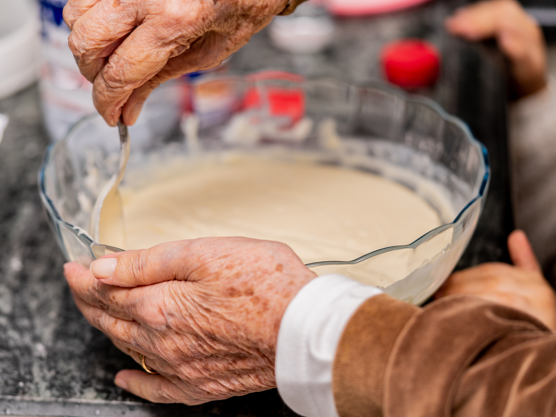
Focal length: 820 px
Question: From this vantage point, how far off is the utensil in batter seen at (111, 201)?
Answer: I'd say 18.6 in.

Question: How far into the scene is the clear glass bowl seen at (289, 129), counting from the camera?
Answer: Maybe 23.1 in.

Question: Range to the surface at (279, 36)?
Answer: 29.4 in from the camera.

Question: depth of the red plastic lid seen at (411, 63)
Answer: The depth is 25.6 in.

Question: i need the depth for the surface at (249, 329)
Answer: It's about 14.6 in away.

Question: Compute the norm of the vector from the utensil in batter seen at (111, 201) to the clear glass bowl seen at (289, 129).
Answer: It's about 6.7 in.

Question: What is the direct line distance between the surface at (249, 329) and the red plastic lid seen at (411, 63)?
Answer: That's roughly 14.1 in.

